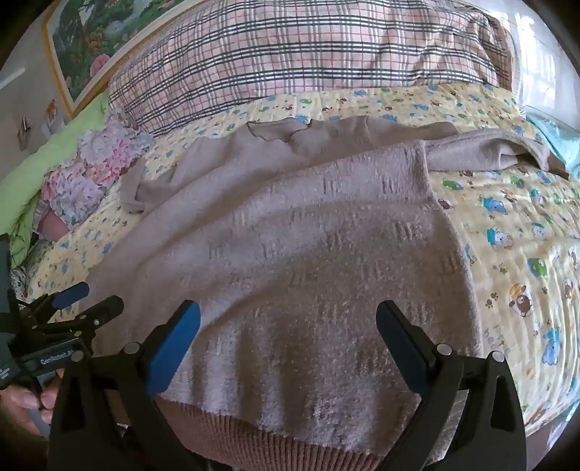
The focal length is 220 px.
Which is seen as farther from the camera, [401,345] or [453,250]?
[453,250]

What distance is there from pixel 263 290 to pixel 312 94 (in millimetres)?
506

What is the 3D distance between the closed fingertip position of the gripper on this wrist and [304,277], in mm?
57

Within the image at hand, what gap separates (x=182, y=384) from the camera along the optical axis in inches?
6.18

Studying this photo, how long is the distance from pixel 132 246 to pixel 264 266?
213mm

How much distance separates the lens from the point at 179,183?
14.81 inches

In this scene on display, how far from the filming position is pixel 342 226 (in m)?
0.201

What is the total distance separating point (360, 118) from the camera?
0.344 m

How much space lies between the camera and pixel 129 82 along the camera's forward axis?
468 millimetres

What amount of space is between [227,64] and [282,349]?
2.104 feet

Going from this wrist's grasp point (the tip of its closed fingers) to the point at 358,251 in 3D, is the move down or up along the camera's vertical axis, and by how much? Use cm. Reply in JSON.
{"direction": "up", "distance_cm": 2.6}

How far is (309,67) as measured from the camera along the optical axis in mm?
446

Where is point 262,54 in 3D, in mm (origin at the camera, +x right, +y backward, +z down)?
(-65, -423, -473)

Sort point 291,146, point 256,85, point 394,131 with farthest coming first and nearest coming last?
point 256,85
point 291,146
point 394,131

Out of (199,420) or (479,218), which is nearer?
(199,420)

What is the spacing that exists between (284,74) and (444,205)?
0.513 m

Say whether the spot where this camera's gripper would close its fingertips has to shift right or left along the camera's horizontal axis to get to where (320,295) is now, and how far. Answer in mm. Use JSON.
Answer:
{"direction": "right", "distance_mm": 24}

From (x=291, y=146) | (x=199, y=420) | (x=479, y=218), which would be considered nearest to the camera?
(x=199, y=420)

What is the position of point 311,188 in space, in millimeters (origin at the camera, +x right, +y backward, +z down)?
(25, -227, -53)

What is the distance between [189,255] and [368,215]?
0.626 feet

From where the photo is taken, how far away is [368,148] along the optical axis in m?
0.289

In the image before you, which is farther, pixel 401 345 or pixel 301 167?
pixel 301 167

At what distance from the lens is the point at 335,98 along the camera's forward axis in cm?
45.1

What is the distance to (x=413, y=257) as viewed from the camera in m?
0.159

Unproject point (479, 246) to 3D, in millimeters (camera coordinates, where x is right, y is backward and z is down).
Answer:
(176, -150, 6)

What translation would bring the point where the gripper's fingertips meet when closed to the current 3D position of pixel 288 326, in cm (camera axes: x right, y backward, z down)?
(0.0, -2.7, 2.7)

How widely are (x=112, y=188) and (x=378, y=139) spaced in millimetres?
716
